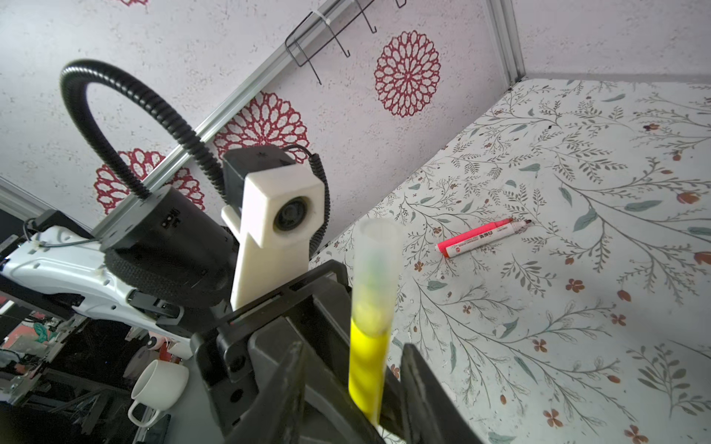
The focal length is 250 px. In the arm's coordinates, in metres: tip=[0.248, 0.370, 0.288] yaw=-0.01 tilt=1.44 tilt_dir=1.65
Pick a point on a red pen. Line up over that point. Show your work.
Red pen: at (453, 245)
Spot straight below the gripper: (351, 358)
Offset right in the image ≈ 0.036 m
Offset up in the image ≈ 0.254 m
Image right, in the arm's axes = (cos(yaw), sin(yaw)) = (cos(-0.01), sin(-0.01)) = (1.000, -0.010)
Image up, in the arm's axes = (-sin(yaw), cos(yaw)) = (0.010, 1.000)
Move = offset right · image right + offset up · image up = 0.036 · (1.000, -0.010) + 0.254 · (0.010, 1.000) = (0.039, 0.254) m
New position = tip + move = (0.248, 0.370) + (0.039, 0.254) = (0.287, 0.624) m
Length of the move = √(0.039² + 0.254²) = 0.257 m
Lined up already (within 0.02 m)? 0.257 ≥ 0.02, so no
